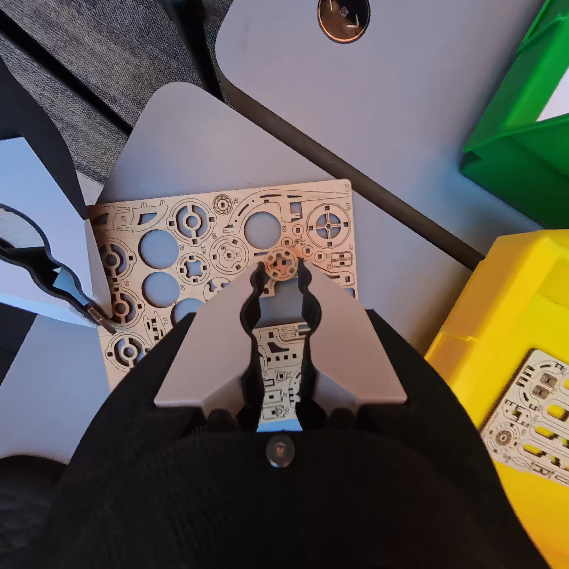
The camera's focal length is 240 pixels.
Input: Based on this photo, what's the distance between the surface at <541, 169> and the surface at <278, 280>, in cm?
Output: 15.7 cm
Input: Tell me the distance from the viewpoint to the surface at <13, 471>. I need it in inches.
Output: 6.5 in
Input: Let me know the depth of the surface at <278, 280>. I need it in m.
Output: 0.155 m
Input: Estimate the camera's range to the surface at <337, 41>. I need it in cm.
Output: 15.7 cm
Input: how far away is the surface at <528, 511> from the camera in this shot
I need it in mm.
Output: 198 mm
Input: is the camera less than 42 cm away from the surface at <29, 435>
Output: yes
